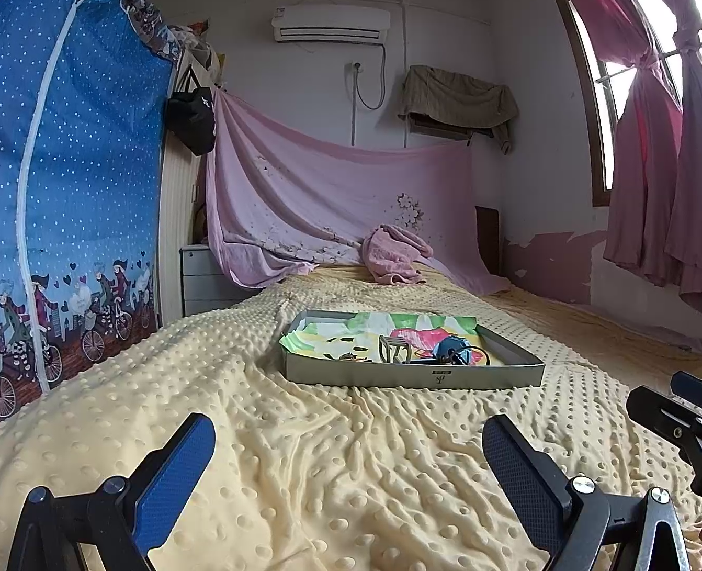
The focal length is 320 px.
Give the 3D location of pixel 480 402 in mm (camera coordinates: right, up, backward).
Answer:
(150, -131, -332)

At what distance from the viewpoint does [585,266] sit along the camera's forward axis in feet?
4.07

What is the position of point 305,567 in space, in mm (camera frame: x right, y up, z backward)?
(-26, -157, -129)

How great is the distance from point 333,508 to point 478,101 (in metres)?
2.32

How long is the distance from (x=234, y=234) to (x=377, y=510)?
154.3 cm

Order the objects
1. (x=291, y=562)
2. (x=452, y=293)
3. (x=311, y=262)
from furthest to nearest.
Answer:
(x=311, y=262), (x=452, y=293), (x=291, y=562)

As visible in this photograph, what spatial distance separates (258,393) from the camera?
0.30 m

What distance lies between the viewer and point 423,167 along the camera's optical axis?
196.9 centimetres

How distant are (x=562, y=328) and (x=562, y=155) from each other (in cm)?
105.3

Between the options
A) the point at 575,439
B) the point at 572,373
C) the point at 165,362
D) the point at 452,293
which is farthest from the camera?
the point at 452,293

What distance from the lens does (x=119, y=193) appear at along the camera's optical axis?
0.82 meters

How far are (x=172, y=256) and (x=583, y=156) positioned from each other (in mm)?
2066

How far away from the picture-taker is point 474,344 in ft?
1.80

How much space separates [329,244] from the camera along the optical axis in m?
1.63

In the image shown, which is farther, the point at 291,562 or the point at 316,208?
the point at 316,208

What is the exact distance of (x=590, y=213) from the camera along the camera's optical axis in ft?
3.91

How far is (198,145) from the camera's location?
135.4 cm

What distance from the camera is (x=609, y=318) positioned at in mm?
1064

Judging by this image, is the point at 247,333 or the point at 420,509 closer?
the point at 420,509

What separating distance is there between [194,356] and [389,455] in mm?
256

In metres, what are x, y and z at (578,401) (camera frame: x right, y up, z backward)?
(0.290, -0.137, -0.315)

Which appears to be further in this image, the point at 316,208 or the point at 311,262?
the point at 316,208

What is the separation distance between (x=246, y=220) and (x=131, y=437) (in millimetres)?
1554
